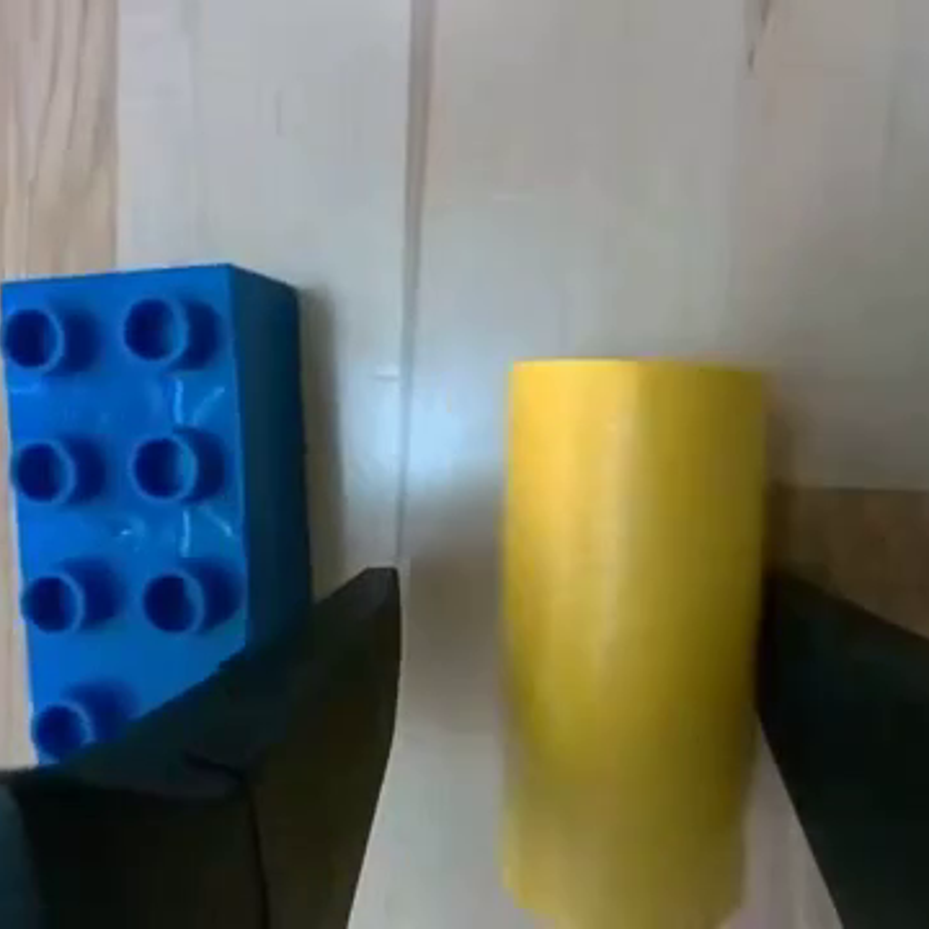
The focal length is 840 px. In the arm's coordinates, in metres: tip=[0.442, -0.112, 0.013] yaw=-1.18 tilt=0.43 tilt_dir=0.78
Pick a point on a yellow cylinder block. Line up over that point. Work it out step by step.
Yellow cylinder block: pixel (636, 620)
Going straight down, the gripper lands at: (577, 618)
Error right in the picture ~ 0.007 m
Error up in the picture ~ 0.002 m
Picture right, in the arm's axes = (cos(yaw), sin(yaw)) = (cos(-1.18), sin(-1.18)) = (0.381, -0.925)
Picture up, in the arm's axes = (-sin(yaw), cos(yaw)) = (0.925, 0.381)
Move = error right * picture right + error up * picture up = 0.007 * (0.381, -0.925) + 0.002 * (0.925, 0.381) = (0.005, -0.006) m
New position = tip + move = (0.442, -0.112) + (0.005, -0.006) = (0.447, -0.118) m
Distance to move = sqrt(0.005**2 + (-0.006)**2) = 0.008 m
Lined up already (within 0.02 m)? 0.008 < 0.02, so yes
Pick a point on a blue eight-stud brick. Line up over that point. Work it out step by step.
Blue eight-stud brick: pixel (145, 504)
Going straight down, the gripper lands at: (577, 618)
Error right in the picture ~ -0.049 m
Error up in the picture ~ 0.015 m
Picture right, in the arm's axes = (cos(yaw), sin(yaw)) = (cos(-1.18), sin(-1.18)) = (0.381, -0.925)
Picture up, in the arm's axes = (-sin(yaw), cos(yaw)) = (0.925, 0.381)
Move = error right * picture right + error up * picture up = -0.049 * (0.381, -0.925) + 0.015 * (0.925, 0.381) = (-0.005, 0.051) m
New position = tip + move = (0.442, -0.112) + (-0.005, 0.051) = (0.437, -0.061) m
Distance to move = sqrt((-0.005)**2 + 0.051**2) = 0.051 m
Lined up already (within 0.02 m)? 0.051 >= 0.02, so no
